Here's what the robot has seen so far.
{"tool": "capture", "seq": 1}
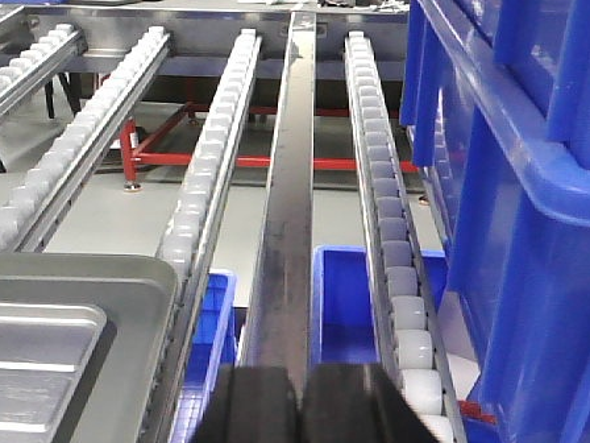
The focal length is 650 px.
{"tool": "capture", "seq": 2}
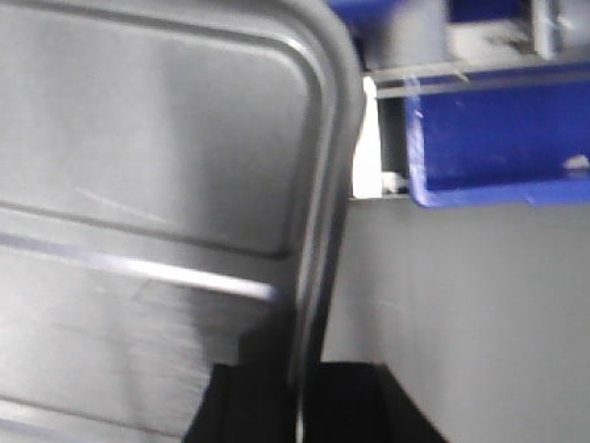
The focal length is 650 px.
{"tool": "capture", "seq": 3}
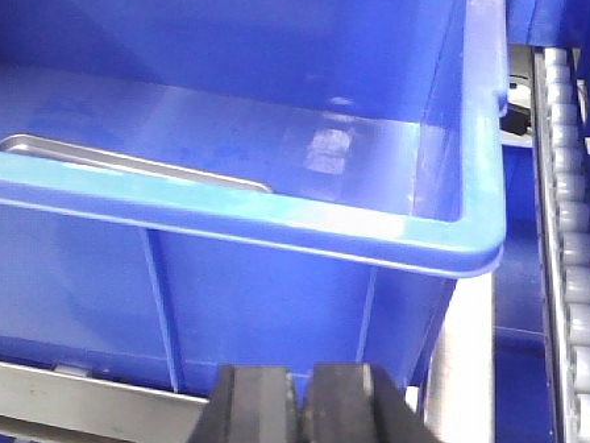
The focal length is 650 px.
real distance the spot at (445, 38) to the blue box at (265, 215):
13in
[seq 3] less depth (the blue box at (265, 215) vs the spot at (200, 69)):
the blue box at (265, 215)
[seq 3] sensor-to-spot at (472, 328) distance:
16in
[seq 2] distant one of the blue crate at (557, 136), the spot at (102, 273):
the blue crate at (557, 136)
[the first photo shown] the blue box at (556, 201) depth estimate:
9in
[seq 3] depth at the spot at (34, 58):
25in
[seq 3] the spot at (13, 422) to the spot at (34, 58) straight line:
14in
